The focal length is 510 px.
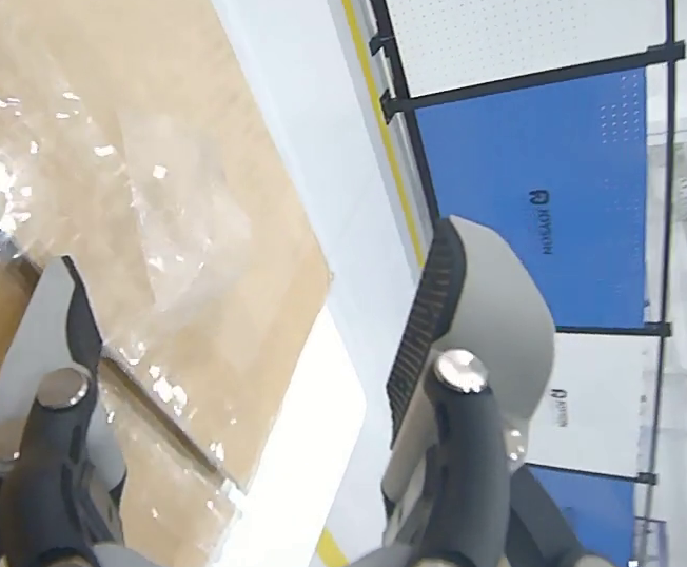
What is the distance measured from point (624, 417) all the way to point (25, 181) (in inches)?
148.52

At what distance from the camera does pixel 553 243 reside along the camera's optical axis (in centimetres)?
271.6

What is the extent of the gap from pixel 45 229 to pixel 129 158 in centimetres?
3.6

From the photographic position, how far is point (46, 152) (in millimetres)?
123

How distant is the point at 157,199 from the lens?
0.519ft

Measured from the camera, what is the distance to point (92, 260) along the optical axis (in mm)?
137

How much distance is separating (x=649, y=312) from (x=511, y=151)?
4.084ft

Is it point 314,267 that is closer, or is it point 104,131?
point 104,131

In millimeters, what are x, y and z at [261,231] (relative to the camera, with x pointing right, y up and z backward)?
(-34, 20, -209)

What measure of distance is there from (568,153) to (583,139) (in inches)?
3.52

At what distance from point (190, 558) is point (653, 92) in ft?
8.221

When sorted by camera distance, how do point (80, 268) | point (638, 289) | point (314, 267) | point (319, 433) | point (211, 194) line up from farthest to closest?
point (638, 289)
point (319, 433)
point (314, 267)
point (211, 194)
point (80, 268)

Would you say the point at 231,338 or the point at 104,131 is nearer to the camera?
the point at 104,131

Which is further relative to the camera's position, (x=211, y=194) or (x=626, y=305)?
(x=626, y=305)

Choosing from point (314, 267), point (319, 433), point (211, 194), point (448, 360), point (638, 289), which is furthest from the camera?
point (638, 289)

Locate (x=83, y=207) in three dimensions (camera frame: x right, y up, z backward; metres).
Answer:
(-0.073, 0.020, -0.134)

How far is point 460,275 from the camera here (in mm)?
99

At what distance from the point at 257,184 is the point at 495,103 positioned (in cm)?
232.9

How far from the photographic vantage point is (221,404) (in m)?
0.185

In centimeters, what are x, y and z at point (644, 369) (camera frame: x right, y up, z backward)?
(167.3, -48.4, -307.4)

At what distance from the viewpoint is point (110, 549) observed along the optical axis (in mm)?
62

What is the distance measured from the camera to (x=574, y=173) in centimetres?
242.2

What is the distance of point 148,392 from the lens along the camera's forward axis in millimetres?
155
